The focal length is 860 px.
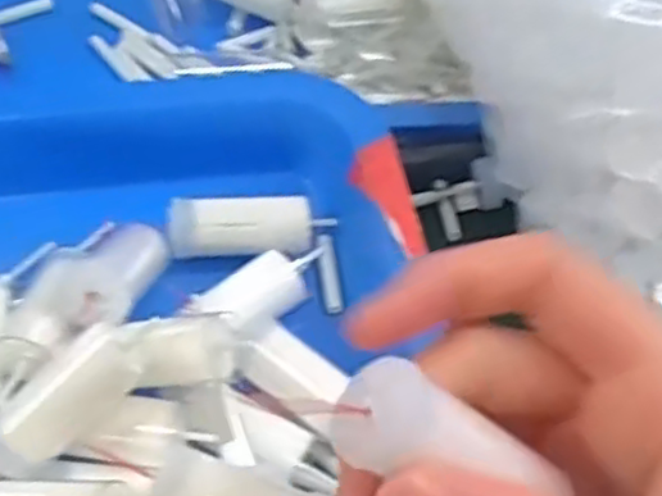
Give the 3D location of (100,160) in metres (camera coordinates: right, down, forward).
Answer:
(-0.088, -0.032, 0.325)

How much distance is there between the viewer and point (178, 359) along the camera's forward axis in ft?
0.770

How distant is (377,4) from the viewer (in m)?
0.384

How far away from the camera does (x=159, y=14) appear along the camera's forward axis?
38.9 centimetres

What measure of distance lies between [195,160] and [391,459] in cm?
20.9

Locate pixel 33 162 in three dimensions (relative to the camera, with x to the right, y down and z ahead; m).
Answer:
(-0.110, -0.031, 0.316)

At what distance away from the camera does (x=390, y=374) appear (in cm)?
15.4

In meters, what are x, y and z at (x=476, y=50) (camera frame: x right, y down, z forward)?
(0.053, -0.071, 0.339)

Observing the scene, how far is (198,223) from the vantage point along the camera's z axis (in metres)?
0.295

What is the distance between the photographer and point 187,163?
33.4 centimetres

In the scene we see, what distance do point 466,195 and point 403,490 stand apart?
0.231 metres

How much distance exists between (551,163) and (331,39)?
0.132 metres

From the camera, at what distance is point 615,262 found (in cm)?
29.1

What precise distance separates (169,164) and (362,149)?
7.7cm

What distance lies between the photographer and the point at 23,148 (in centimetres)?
31.4

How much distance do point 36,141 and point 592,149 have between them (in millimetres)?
194

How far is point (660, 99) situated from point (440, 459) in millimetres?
178

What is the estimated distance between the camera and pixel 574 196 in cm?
29.8
